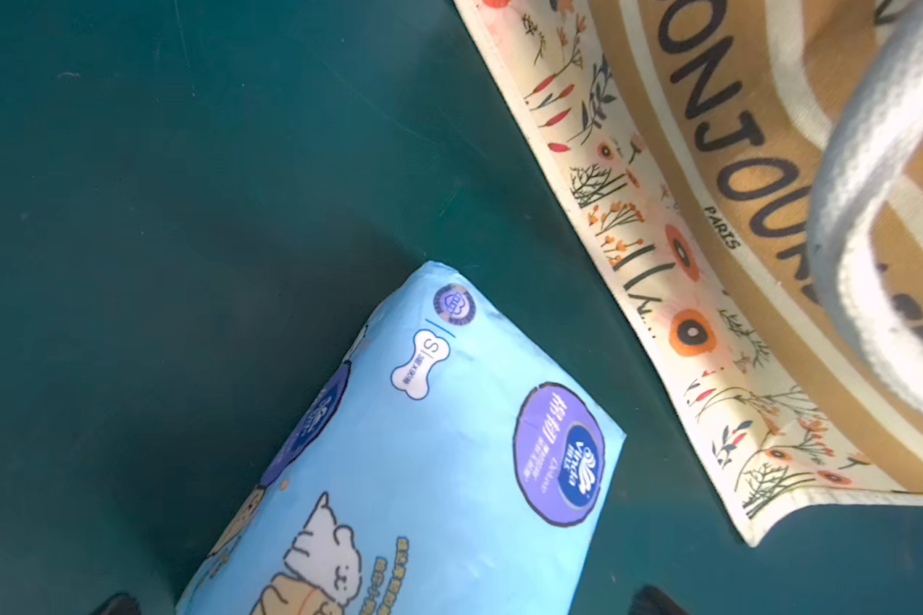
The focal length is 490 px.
[request] In the wrist camera image, does the gripper need to move up or down to point straight at the light blue pack?
[reply] down
[request] side-to-side offset of the light blue pack from fingertips
[reply] left 0.3 centimetres
[request] Estimate depth: the light blue pack.
[reply] about 12.6 centimetres
